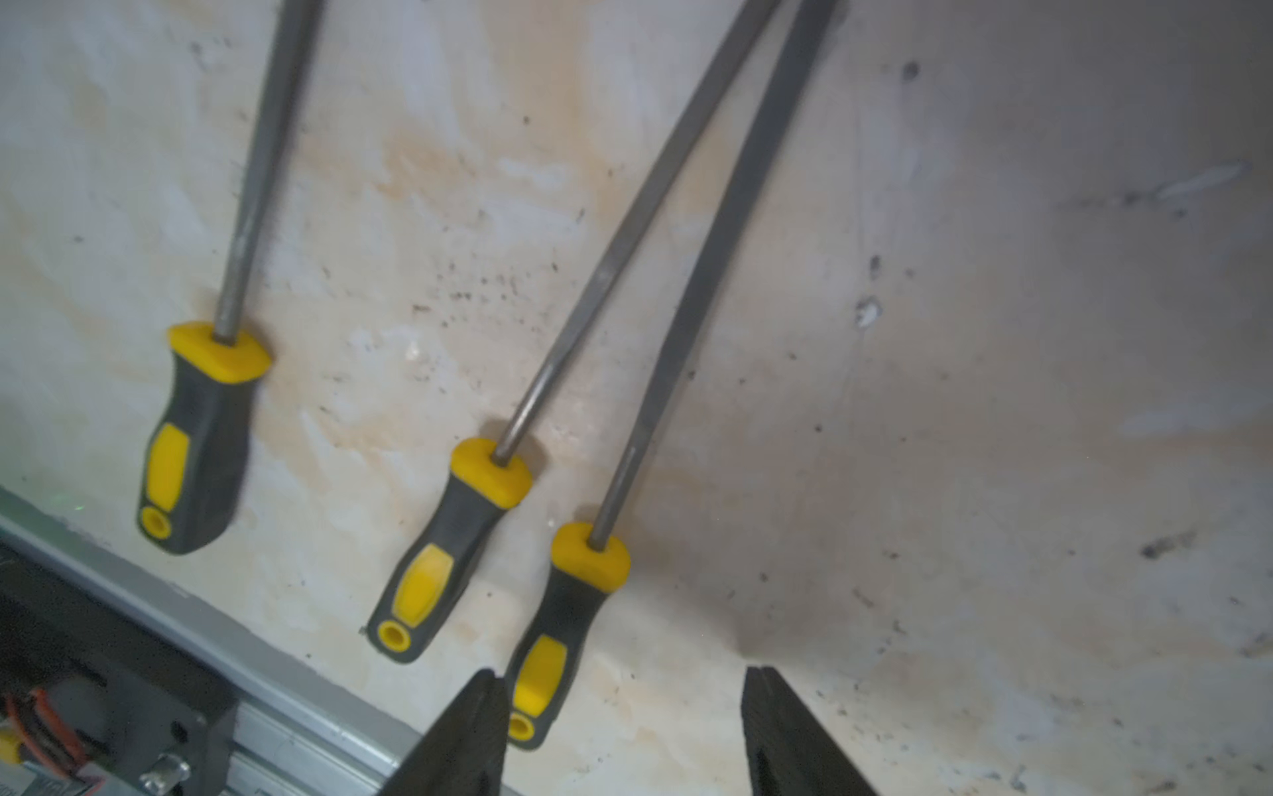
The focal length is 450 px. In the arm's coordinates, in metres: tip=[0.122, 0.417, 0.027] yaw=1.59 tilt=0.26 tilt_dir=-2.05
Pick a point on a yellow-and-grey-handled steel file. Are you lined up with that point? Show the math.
Yellow-and-grey-handled steel file: at (571, 606)
Spot straight below the gripper: (643, 622)
Error right in the picture ≈ -0.014 m
Error up in the picture ≈ 0.010 m
Picture right, in the arm's axes = (cos(yaw), sin(yaw)) = (cos(1.59), sin(1.59)) = (-0.019, 1.000)
Picture up, in the arm's axes = (-sin(yaw), cos(yaw)) = (-1.000, -0.019)
Move = error right × picture right + error up × picture up = -0.014 × (-0.019, 1.000) + 0.010 × (-1.000, -0.019) = (-0.010, -0.014) m
Target = tip + move = (0.122, 0.417) + (-0.010, -0.014) = (0.112, 0.403) m
Distance to move = √((-0.010)² + (-0.014)²) = 0.017 m
Lined up (within 0.02 m)? 0.017 < 0.02, so yes
